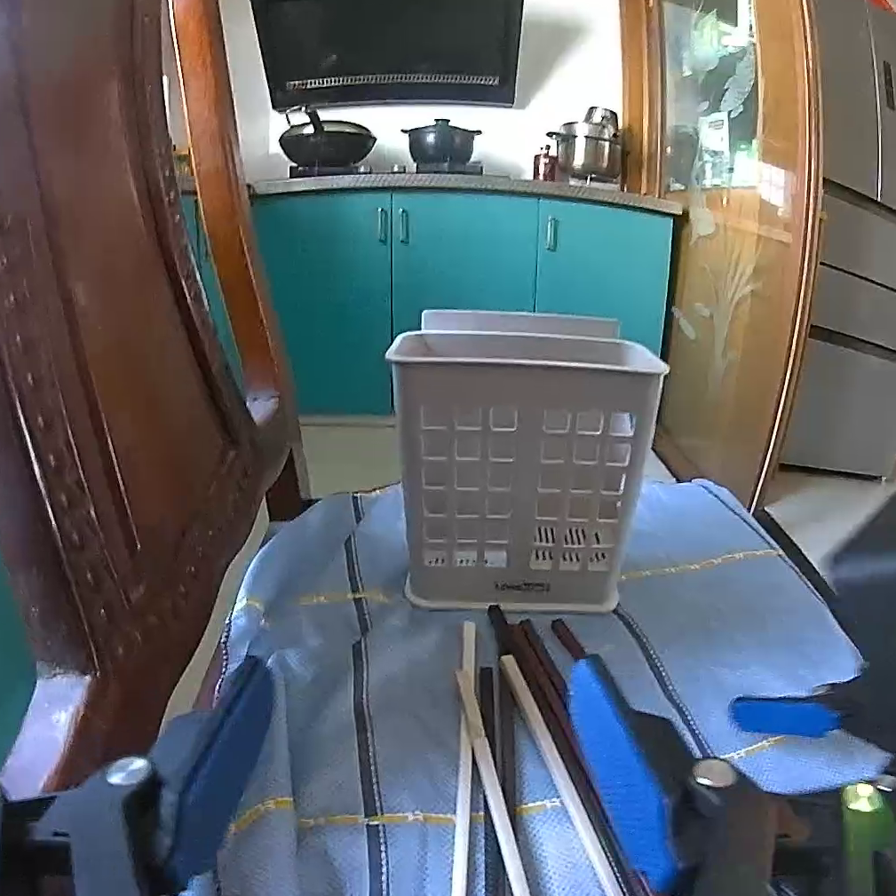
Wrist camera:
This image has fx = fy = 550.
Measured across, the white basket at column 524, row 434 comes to 138 mm.
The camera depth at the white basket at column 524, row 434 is 289 mm.
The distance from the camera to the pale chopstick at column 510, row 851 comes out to 194 mm.
